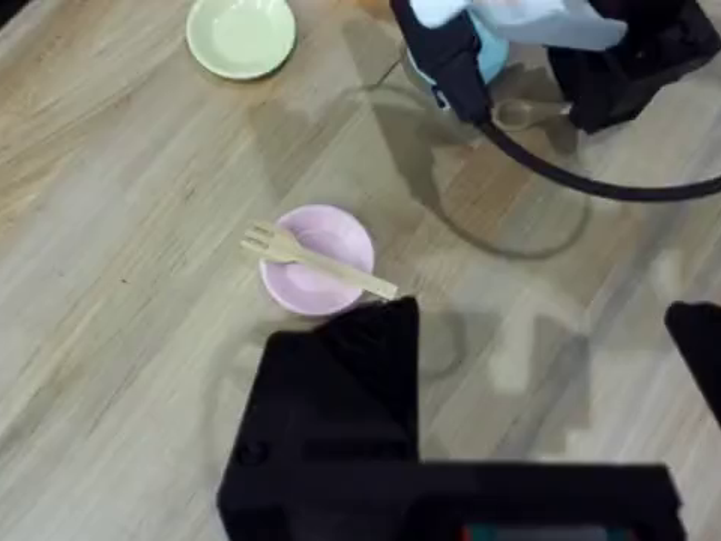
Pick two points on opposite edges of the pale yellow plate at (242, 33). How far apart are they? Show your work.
Actual size ~ 8.0 cm
Opposite edges: (187, 40), (296, 40)
Apparent size = 296 - 187 = 109 px
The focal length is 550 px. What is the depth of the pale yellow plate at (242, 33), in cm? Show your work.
Depth = focal length * actual size / apparent size = 550 * 8.0 / 109 = 40.4 cm
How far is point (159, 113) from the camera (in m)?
0.403
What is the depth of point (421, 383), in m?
0.386
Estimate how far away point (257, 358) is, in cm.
38.0
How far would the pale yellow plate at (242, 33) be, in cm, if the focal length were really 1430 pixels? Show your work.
Depth = focal length * actual size / apparent size = 1430 * 8.0 / 109 = 105.0 cm
